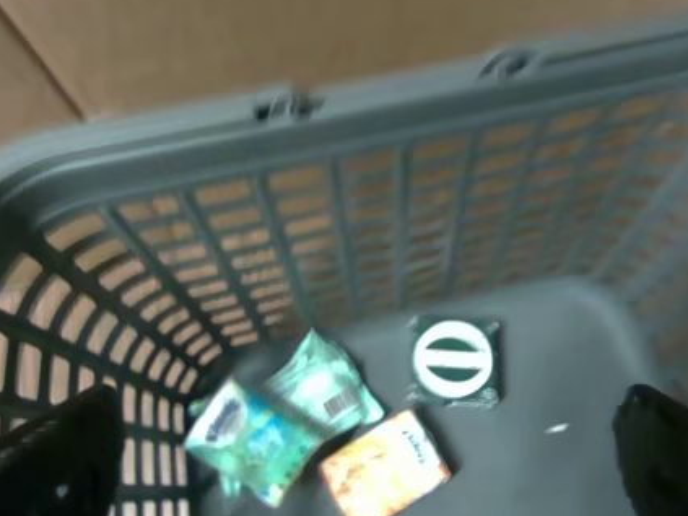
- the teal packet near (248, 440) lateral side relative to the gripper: left
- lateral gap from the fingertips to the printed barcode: 1.4cm left
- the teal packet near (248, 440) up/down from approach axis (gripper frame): 20.0cm down
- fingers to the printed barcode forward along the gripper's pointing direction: 22.1cm
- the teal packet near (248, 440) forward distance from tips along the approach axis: 17.6cm
